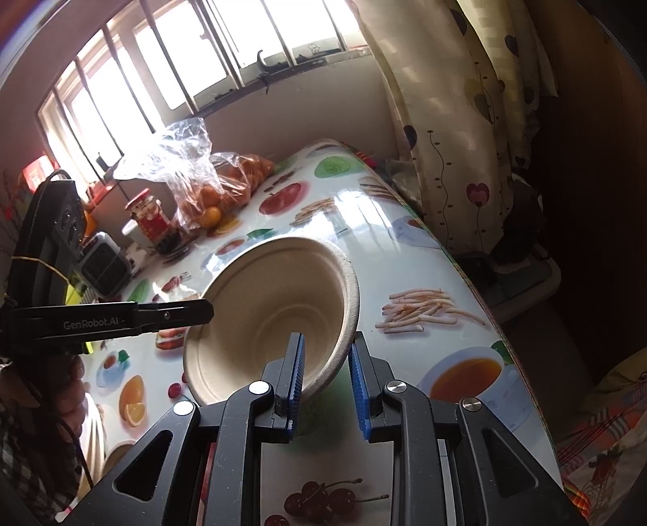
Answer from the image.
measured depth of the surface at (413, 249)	21cm
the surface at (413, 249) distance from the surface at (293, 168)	36cm
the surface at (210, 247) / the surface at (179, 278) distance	7cm
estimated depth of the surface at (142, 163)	40cm
